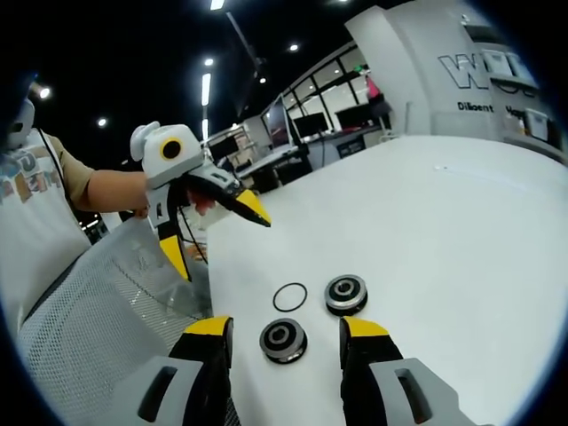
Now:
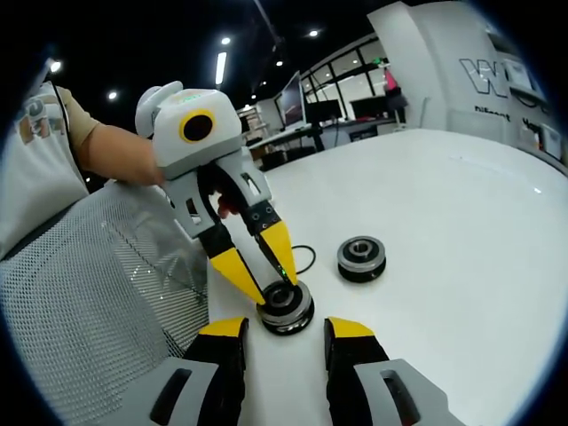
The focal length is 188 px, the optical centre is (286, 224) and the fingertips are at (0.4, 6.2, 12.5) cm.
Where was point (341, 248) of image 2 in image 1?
[327, 288]
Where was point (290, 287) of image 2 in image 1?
[285, 326]
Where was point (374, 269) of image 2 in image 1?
[357, 304]
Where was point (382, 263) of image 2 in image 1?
[364, 297]
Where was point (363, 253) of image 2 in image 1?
[346, 292]
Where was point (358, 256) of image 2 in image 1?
[343, 295]
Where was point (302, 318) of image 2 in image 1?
[298, 349]
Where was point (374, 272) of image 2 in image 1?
[359, 306]
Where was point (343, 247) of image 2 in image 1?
[329, 286]
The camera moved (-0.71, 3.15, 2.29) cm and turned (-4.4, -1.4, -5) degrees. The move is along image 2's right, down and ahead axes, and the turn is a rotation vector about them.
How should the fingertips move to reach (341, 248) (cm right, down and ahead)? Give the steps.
In image 1: (327, 288)
Lens distortion: too large to triangulate
Depth by eye ≈ 15.8 cm
Right of the camera ≈ 4.8 cm
Down from the camera ≈ 2.1 cm
From the fingertips = (right, down, depth) - fingertips = (4.8, 2.1, 15.8) - (0.4, 6.2, 12.5) = (4.4, -4.1, 3.3) cm
Between the fingers? no
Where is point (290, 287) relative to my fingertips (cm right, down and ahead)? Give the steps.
In image 1: (285, 326)
Lens distortion: too large to triangulate
Depth by eye ≈ 13.5 cm
Right of the camera ≈ 0.3 cm
Down from the camera ≈ 4.7 cm
From the fingertips = (right, down, depth) - fingertips = (0.3, 4.7, 13.5) - (0.4, 6.2, 12.5) = (-0.1, -1.5, 1.0) cm
Between the fingers? maybe
